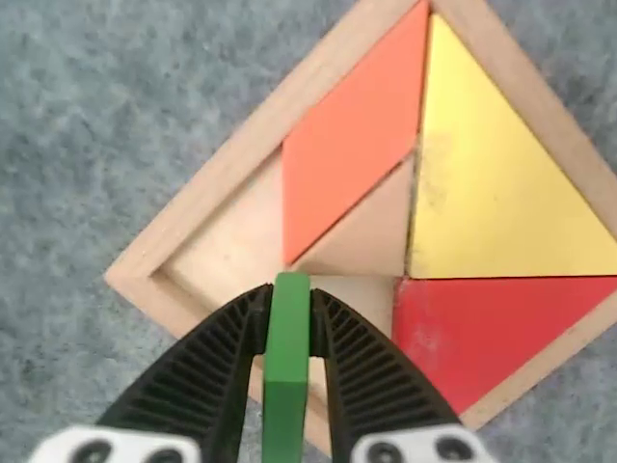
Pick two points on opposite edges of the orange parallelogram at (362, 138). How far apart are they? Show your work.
Real size ~ 2.6 cm
Endpoints: (323, 99), (392, 169)
Size in pixels = sqrt((392 - 323)**2 + (169 - 99)**2) = 98 px
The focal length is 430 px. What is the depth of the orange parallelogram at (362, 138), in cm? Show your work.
Depth = focal length * real size / size in pixels = 430 * 2.6 / 98 = 11.4 cm
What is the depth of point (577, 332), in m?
0.134
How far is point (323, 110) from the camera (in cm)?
11.1
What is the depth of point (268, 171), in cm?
11.9
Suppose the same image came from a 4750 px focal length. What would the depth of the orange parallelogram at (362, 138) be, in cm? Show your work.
Depth = focal length * real size / size in pixels = 4750 * 2.6 / 98 = 126.0 cm
